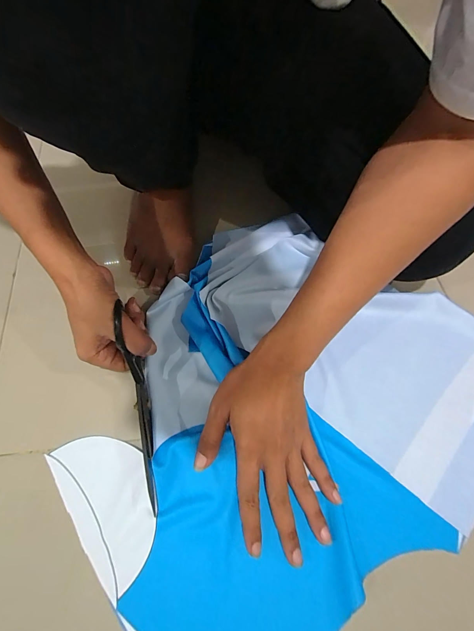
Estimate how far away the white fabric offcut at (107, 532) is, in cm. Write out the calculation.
Opposite edges: (51, 451), (116, 608)
Real span ≈ 17.7 cm
Span in pixels = √((116 - 51)² + (608 - 451)²) = 170 px
Focal length ≈ 300 px
Distance from the camera = focal length × real span / span in pixels = 300 × 17.7 / 170 = 31.2 cm
